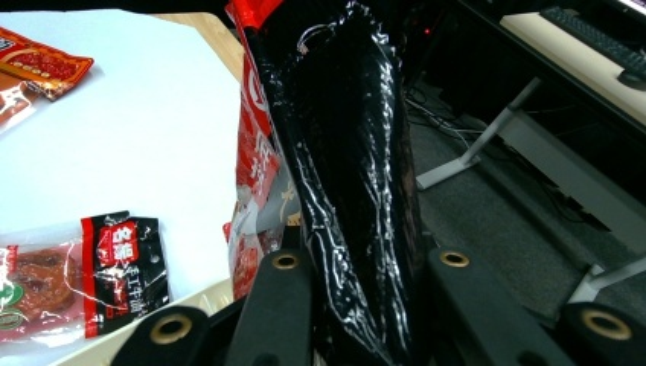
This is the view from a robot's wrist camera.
* **the spot at pixel 38,26 depth from viewpoint:** 48.9 centimetres
* **the spot at pixel 223,244 depth from viewpoint:** 36.7 centimetres
* **the spot at pixel 535,121 depth from viewpoint:** 145.6 centimetres
* **the spot at pixel 90,75 depth from viewpoint:** 46.2 centimetres
* **the spot at pixel 607,217 depth from viewpoint:** 135.8 centimetres
* **the spot at pixel 596,61 depth from viewpoint:** 98.6 centimetres
* **the spot at pixel 207,296 observed depth:** 29.4 centimetres
* **straight-line distance the spot at pixel 596,61 to the spot at pixel 38,26:** 134.4 centimetres
